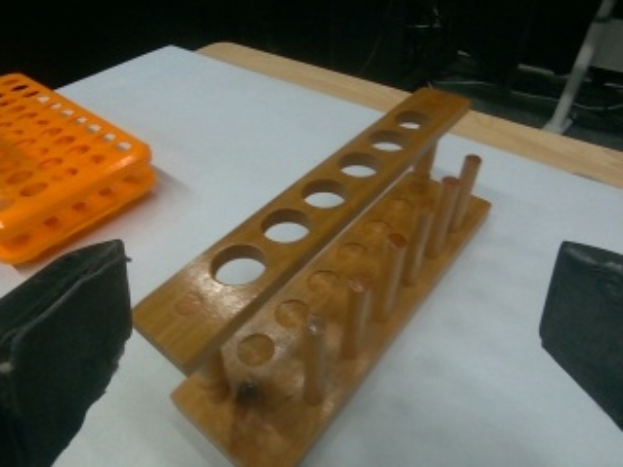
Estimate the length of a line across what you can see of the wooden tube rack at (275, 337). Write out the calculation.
Real span ~ 20.5 cm
Edges: (181, 411), (471, 185)
Span in the image = sqrt((471 - 181)**2 + (411 - 185)**2) = 368 px
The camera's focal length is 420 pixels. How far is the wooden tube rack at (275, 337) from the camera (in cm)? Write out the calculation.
Distance = focal length * real span / span in the image = 420 * 20.5 / 368 = 23.4 cm
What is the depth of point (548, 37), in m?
1.810
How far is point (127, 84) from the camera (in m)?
0.520
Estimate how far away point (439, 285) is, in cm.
27.0
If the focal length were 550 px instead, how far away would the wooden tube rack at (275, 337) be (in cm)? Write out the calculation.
Distance = focal length * real span / span in the image = 550 * 20.5 / 368 = 30.6 cm
